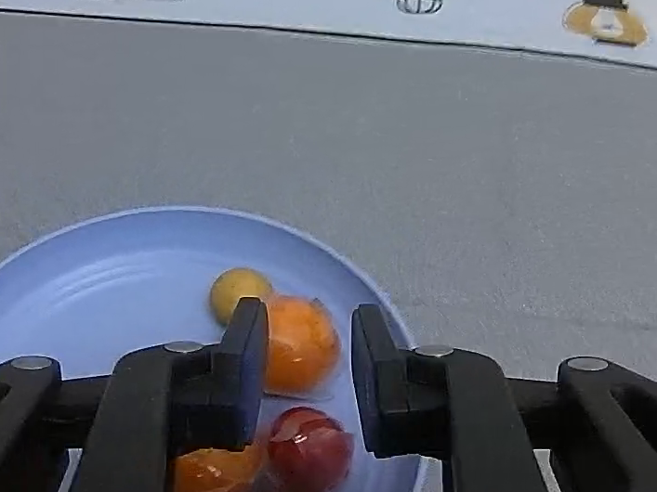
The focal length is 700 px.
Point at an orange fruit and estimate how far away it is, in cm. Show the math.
Position in the image: (304, 353)
Opposite edges: (302, 393), (303, 299)
Size in pixels = sqrt((303 - 302)^2 + (393 - 299)^2) = 94 px
Real size ≈ 3.6 cm
Distance from the camera = focal length * real size / size in pixels = 700 * 3.6 / 94 = 26.8 cm
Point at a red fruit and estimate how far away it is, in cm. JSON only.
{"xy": [308, 449], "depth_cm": 21.9}
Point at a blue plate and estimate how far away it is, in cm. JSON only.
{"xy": [97, 290], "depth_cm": 29.7}
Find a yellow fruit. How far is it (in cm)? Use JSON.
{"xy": [242, 278], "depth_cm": 28.2}
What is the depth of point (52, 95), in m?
0.424
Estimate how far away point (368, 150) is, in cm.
37.6
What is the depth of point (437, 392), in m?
0.101
